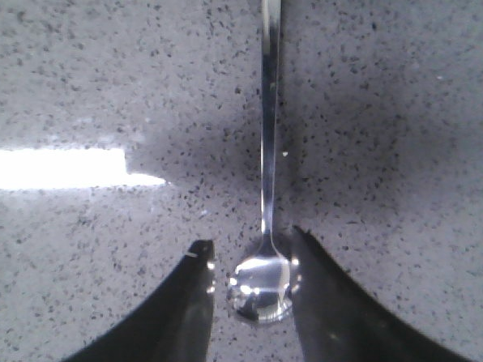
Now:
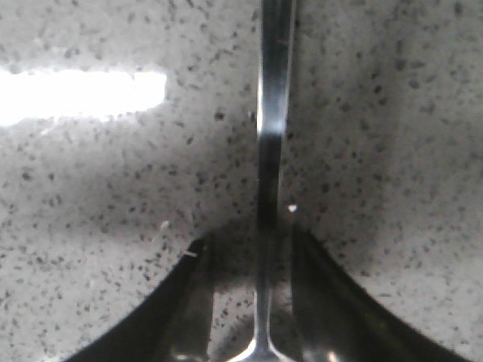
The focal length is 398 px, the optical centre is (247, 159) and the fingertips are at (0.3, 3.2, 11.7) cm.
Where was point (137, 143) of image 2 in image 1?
[188, 108]
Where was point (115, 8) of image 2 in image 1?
[180, 28]
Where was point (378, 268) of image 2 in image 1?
[346, 200]
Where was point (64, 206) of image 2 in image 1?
[140, 151]
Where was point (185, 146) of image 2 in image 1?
[217, 110]
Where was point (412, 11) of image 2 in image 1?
[348, 27]
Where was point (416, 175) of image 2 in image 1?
[363, 130]
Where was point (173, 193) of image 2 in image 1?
[209, 142]
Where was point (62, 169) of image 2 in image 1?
[142, 125]
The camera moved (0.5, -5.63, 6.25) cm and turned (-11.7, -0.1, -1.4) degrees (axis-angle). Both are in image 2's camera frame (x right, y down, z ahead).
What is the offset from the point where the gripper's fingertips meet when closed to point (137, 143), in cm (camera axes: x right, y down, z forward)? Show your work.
Match in image 1: (188, 108)
Lens distortion: small
Without the rotation = (188, 108) rotated by (11.7, 0.1, 1.4) degrees = (188, 20)
Disparity in y = 20 - 143 = -123 px
Pixels from centre = 20 - 159 = -139 px
Depth = (focal length * move down - pixels from centre * move ahead) / disparity = (398 * (-5.63) - (-139) * 6.25) / (-123) = (-2240.74 - (-868.75)) / (-123) = -1371.99 / (-123) = 11.2 cm
Right of the camera = (x - centre x) * depth / focal length = (137 - 247) * 11.2 / 398 = -3.1 cm
Down from the camera = (y - centre y) * depth / focal length = (143 - 159) * 11.2 / 398 = -0.5 cm
From the fingertips = (right, down, depth) - fingertips = (-3.1, -0.5, 11.2) - (0.3, 3.2, 11.7) = (-3.4, -3.7, -0.5) cm
Between the fingers? no
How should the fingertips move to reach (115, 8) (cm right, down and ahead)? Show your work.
Match in image 1: (180, 28)
Lens distortion: small
Without the rotation = (180, 28) rotated by (11.7, 0.1, 1.4) degrees = (179, -72)
Disparity in y = -72 - 8 = -80 px
Pixels from centre = -72 - 159 = -231 px
Depth = (focal length * move down - pixels from centre * move ahead) / disparity = (398 * (-5.63) - (-231) * 6.25) / (-80) = (-2240.74 - (-1443.75)) / (-80) = -796.99 / (-80) = 10.0 cm
Right of the camera = (x - centre x) * depth / focal length = (115 - 247) * 10.0 / 398 = -3.3 cm
Down from the camera = (y - centre y) * depth / focal length = (8 - 159) * 10.0 / 398 = -3.8 cm
From the fingertips = (right, down, depth) - fingertips = (-3.3, -3.8, 10.0) - (0.3, 3.2, 11.7) = (-3.6, -7.0, -1.7) cm
Between the fingers? no
